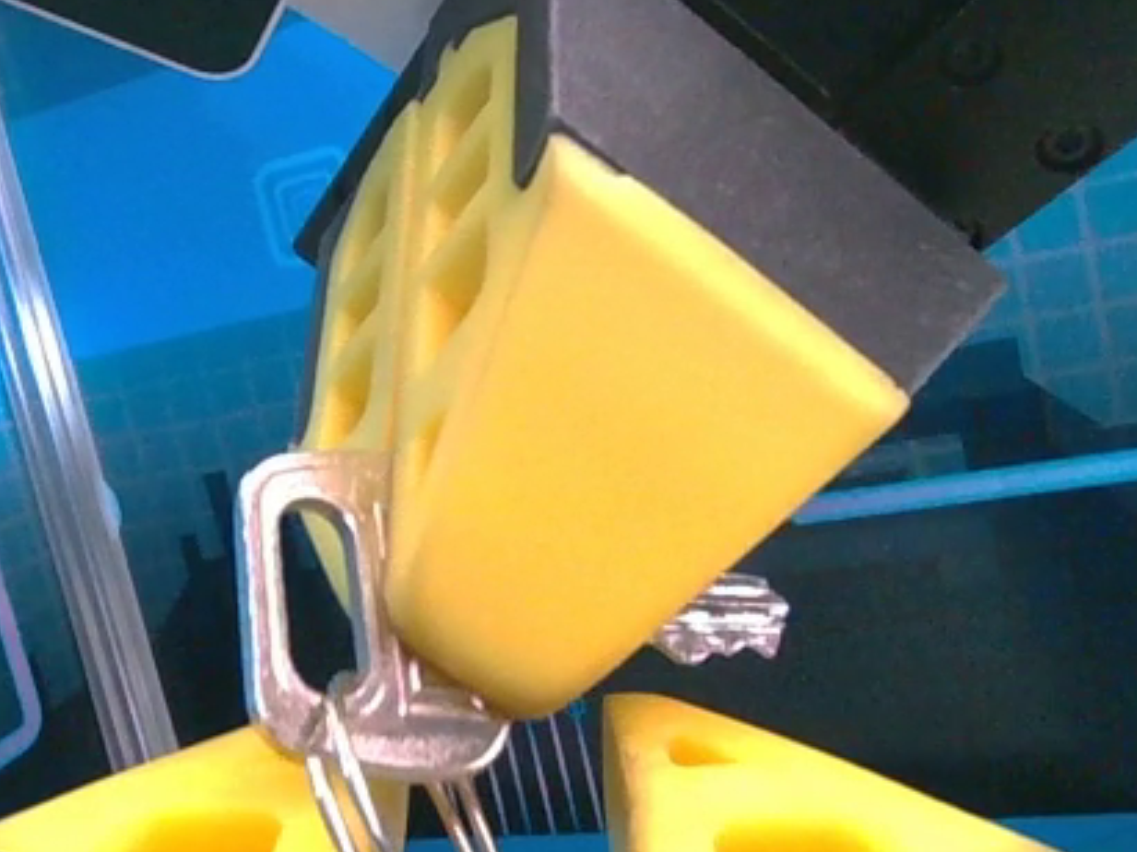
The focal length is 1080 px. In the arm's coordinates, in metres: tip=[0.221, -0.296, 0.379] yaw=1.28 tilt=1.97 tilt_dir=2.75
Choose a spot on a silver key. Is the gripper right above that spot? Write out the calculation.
Silver key: pixel (413, 739)
Where the gripper would land: (495, 753)
Gap right in the image ≈ -0.004 m
Gap up in the image ≈ -0.019 m
Image right, in the arm's axes = (cos(yaw), sin(yaw)) = (cos(1.28), sin(1.28)) = (0.287, 0.958)
Image up, in the arm's axes = (-sin(yaw), cos(yaw)) = (-0.958, 0.287)
Move = gap right · image right + gap up · image up = -0.004 · (0.287, 0.958) + (-0.019) · (-0.958, 0.287) = (0.017, -0.009) m
New position = tip + move = (0.221, -0.296) + (0.017, -0.009) = (0.238, -0.305) m
Length of the move = √(0.017² + (-0.009)²) = 0.019 m
Lined up (within 0.02 m)? 0.019 < 0.02, so yes
